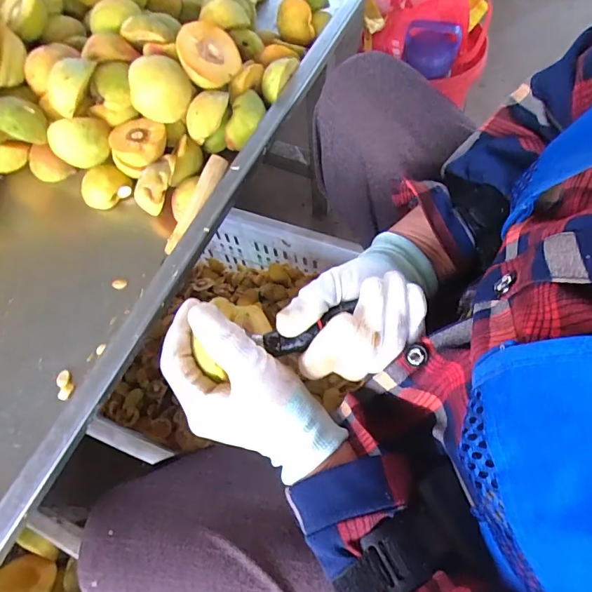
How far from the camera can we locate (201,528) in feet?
1.065

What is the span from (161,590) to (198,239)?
11.40 inches

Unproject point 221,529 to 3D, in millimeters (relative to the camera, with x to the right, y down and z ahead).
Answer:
(-57, 178, 323)

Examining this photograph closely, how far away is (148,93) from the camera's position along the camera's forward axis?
43.5cm

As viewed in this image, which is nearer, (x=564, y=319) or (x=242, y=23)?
(x=564, y=319)

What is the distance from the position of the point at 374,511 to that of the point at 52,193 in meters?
0.548

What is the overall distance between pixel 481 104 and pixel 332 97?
0.809 meters

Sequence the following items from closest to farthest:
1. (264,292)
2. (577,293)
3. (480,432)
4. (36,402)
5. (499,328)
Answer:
(577,293) → (480,432) → (499,328) → (36,402) → (264,292)

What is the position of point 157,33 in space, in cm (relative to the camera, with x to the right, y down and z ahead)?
(-14.8, -28.2, 45.4)

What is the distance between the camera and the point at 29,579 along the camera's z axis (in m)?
0.475

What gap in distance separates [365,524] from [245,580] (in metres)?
0.117

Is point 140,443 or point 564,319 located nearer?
point 564,319

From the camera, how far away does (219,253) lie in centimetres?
74.1

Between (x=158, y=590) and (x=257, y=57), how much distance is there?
22.00 inches

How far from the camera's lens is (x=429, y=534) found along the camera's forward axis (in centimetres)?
26.8

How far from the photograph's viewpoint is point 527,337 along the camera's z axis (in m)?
0.197

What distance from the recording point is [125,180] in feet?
1.617

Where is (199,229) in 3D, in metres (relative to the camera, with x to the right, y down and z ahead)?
(-0.095, -0.066, 0.416)

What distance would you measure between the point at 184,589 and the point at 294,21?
2.028 feet

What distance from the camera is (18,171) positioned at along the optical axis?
0.532m

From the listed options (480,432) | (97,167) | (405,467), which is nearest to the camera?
(480,432)

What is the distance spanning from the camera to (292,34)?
22.19 inches

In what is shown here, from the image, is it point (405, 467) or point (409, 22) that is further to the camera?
point (409, 22)
